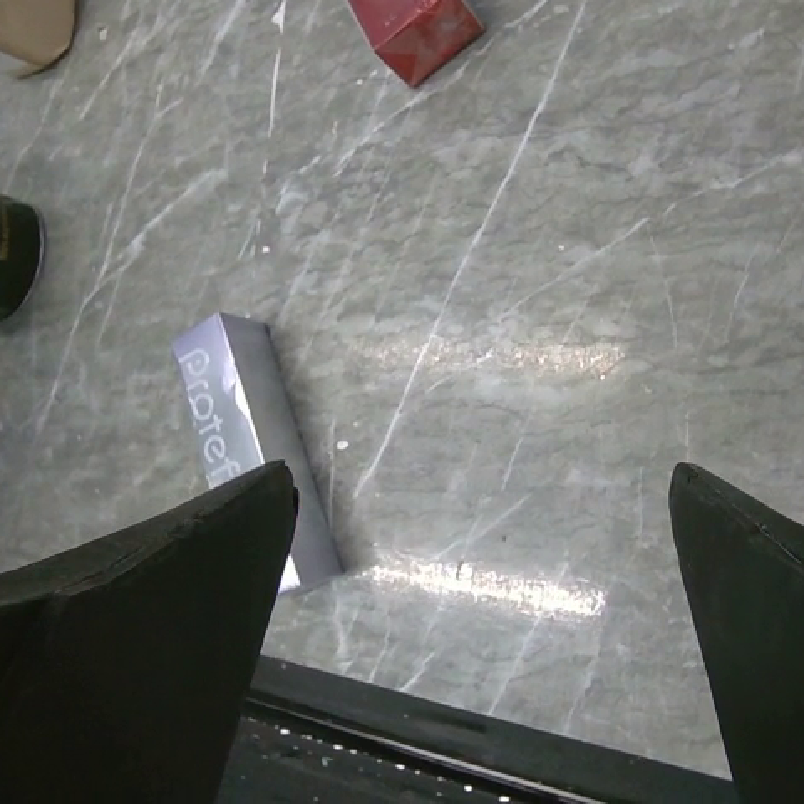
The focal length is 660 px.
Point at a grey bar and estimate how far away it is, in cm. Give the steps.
Position in the image: (231, 377)
Opposite edges: (205, 468), (300, 439)
Apparent size = sqrt((300 - 205)**2 + (468 - 439)**2) = 99 px
Actual size ~ 5.5 cm
Distance from the camera = focal length * actual size / apparent size = 660 * 5.5 / 99 = 36.7 cm
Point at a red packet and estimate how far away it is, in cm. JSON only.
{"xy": [414, 34], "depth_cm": 35.8}
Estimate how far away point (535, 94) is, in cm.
36.4
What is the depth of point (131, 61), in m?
0.493
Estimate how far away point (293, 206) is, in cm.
42.2
